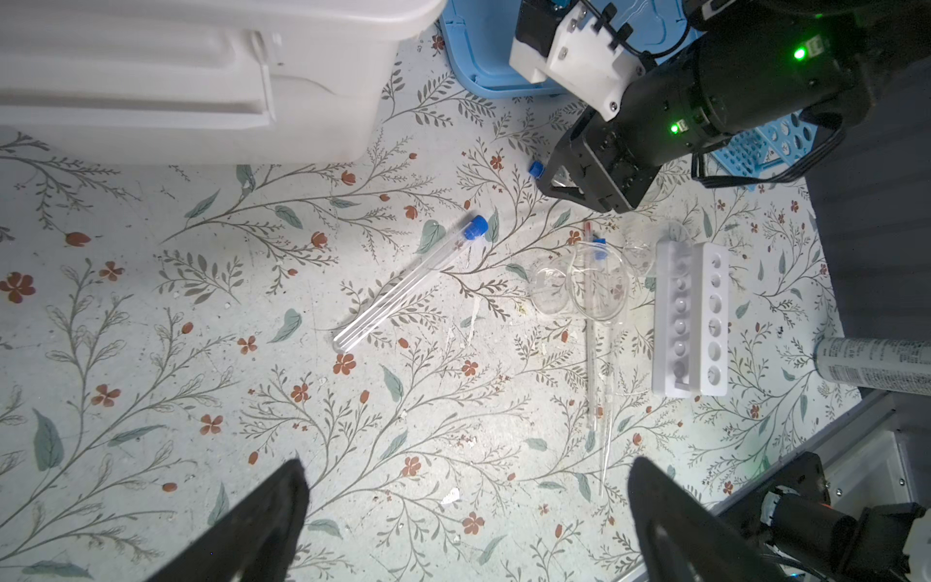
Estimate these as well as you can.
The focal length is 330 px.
How far must the jaws travel forward to reach the level of the blue-capped test tube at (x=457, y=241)?
a. 15.1 inches b. 8.7 inches c. 5.0 inches
-> b
